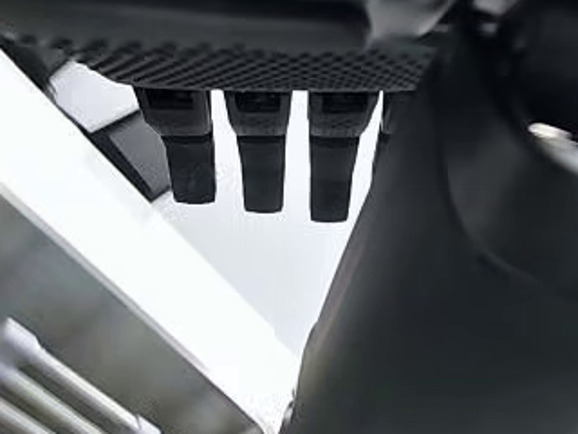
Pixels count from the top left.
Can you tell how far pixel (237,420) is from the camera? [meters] About 0.456 meters.
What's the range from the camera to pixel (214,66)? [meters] About 0.076 meters.
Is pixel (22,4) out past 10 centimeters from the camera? No.
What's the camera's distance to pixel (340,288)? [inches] About 2.5 inches.
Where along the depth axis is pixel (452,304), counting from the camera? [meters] About 0.050 meters.
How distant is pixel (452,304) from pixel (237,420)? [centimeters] About 44.3 centimeters.
